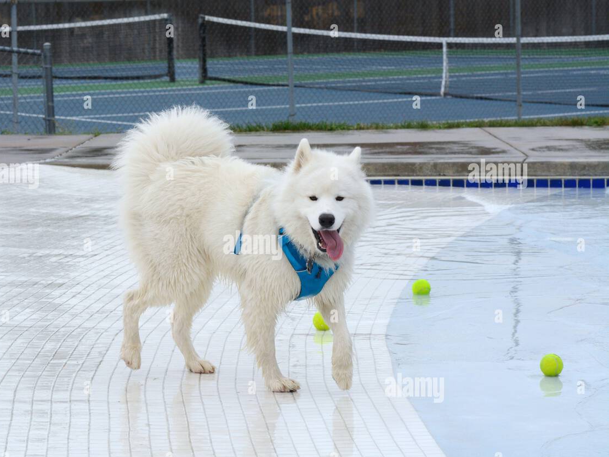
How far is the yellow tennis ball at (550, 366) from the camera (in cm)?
501.6
